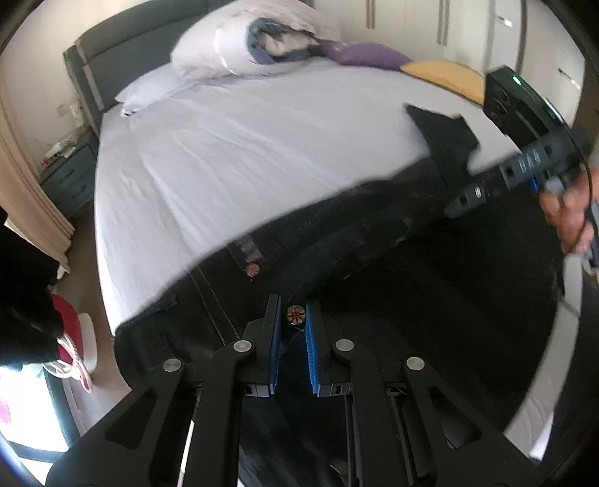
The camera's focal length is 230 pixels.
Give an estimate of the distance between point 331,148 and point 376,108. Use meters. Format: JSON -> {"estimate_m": 0.254}
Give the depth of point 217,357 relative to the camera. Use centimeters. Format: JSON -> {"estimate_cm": 6.8}
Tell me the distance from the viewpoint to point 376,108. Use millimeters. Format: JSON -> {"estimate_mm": 484}
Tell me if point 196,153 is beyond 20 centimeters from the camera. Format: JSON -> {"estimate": true}
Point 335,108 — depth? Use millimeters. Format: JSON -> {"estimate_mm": 483}
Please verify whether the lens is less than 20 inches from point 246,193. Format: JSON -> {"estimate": true}
